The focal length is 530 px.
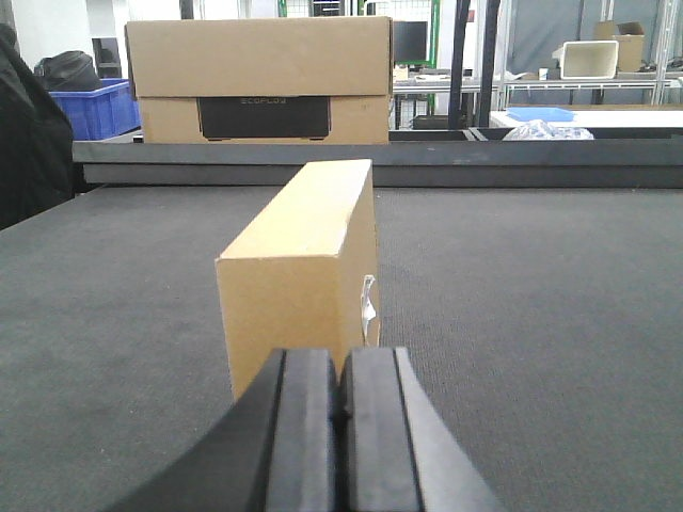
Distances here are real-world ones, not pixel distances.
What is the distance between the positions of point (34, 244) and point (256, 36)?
1.605 feet

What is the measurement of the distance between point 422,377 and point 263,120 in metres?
0.68

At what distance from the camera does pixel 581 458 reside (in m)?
0.32

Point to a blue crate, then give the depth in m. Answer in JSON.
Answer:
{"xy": [91, 107], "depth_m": 1.590}

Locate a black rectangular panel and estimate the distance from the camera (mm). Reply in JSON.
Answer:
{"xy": [265, 118], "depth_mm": 970}

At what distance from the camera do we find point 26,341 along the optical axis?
0.47m

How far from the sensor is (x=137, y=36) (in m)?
0.92

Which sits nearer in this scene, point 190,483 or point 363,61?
point 190,483

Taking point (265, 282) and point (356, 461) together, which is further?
point (265, 282)

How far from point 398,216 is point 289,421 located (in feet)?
2.34

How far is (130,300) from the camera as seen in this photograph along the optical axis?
0.54 meters

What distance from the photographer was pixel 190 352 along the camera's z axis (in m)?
0.44

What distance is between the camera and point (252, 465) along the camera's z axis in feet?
0.25

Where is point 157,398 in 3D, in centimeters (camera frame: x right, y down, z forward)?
(-12.3, 12.0, 38.4)

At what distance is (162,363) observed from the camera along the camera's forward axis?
0.43m

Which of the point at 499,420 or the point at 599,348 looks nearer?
the point at 499,420

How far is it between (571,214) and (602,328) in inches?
13.51

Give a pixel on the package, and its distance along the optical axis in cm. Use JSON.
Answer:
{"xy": [304, 268], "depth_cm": 20.3}

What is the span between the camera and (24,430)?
0.36 meters

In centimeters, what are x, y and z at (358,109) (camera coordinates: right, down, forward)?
(5.3, -22.2, 95.5)
